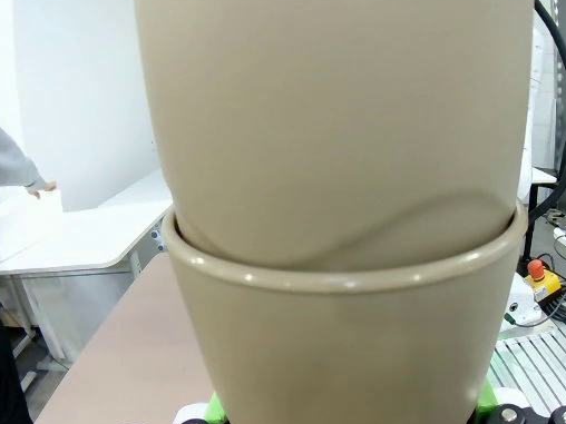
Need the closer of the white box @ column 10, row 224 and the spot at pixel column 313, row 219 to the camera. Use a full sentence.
Between the white box @ column 10, row 224 and the spot at pixel column 313, row 219, the one closer to the camera is the spot at pixel column 313, row 219.
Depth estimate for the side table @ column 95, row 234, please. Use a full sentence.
Relative to the camera, the side table @ column 95, row 234 sits at a depth of 1.279 m.
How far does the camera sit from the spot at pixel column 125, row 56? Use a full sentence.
In camera coordinates, the spot at pixel column 125, row 56 has a depth of 2.793 m.
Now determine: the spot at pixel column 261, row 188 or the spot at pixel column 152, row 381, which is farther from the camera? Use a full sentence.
Of the pair the spot at pixel column 261, row 188 and the spot at pixel column 152, row 381, the one farther out is the spot at pixel column 152, row 381.
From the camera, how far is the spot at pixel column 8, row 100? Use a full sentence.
The spot at pixel column 8, row 100 sits 1.511 m from the camera.
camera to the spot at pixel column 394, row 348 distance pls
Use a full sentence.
The spot at pixel column 394, row 348 appears at a camera distance of 0.066 m.
